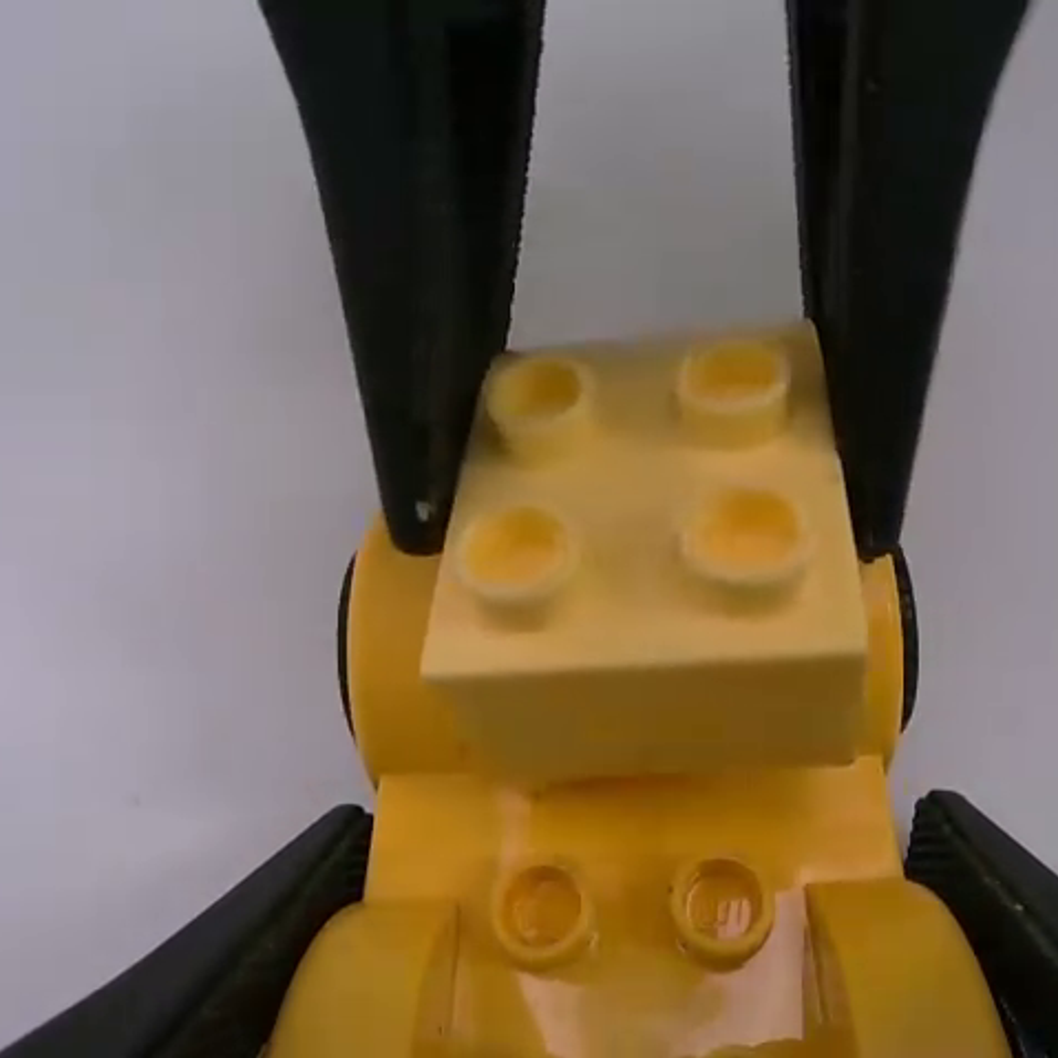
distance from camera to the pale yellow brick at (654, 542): 2.6 in
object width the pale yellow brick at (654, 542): 1.3 in
